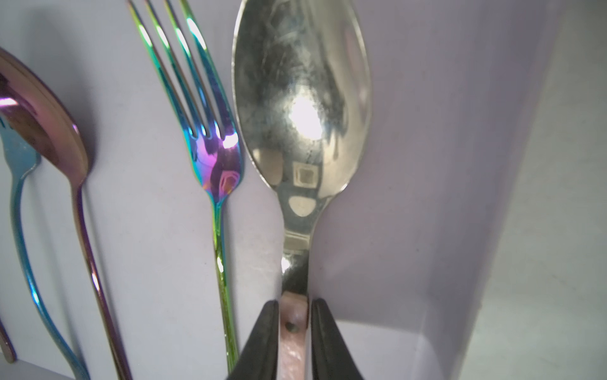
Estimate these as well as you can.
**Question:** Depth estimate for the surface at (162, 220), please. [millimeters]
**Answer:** 103

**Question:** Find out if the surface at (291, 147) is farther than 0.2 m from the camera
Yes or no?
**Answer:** No

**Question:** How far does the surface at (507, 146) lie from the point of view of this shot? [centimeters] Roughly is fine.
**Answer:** 7

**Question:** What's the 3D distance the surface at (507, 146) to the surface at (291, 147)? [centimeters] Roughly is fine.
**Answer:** 7

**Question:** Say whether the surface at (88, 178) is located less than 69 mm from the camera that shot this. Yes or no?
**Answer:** No

